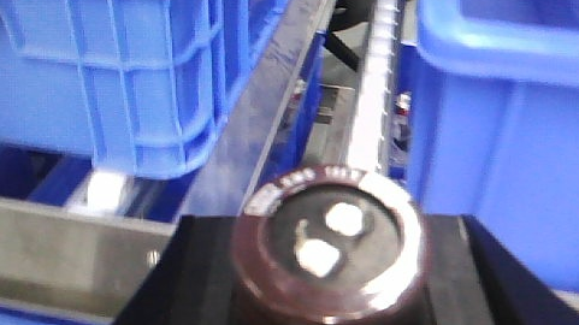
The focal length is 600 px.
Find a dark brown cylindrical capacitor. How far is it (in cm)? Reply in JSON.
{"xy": [330, 252], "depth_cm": 8.6}
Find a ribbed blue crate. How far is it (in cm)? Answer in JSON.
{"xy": [562, 92], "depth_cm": 25.1}
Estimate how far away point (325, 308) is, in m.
0.078
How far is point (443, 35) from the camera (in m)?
0.244
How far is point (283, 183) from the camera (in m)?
0.097
